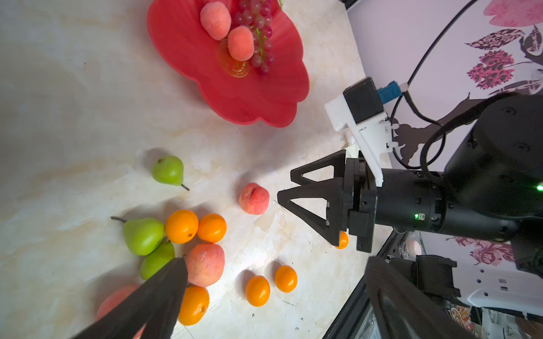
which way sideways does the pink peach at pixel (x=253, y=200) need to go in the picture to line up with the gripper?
Right
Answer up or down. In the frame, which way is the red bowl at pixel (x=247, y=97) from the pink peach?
Up
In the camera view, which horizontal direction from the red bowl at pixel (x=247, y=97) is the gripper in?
Right
